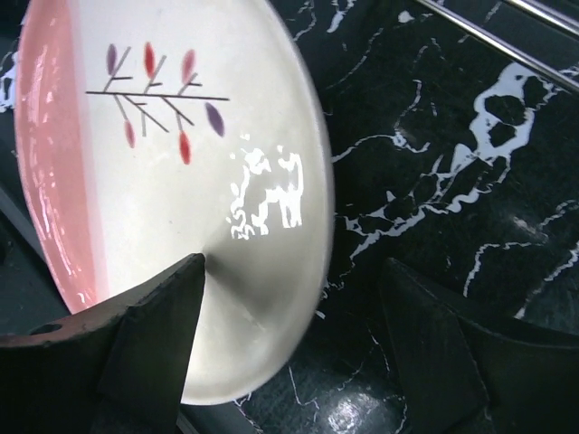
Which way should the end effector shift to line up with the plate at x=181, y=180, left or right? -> left
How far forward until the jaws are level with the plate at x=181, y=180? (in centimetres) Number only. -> 3.4
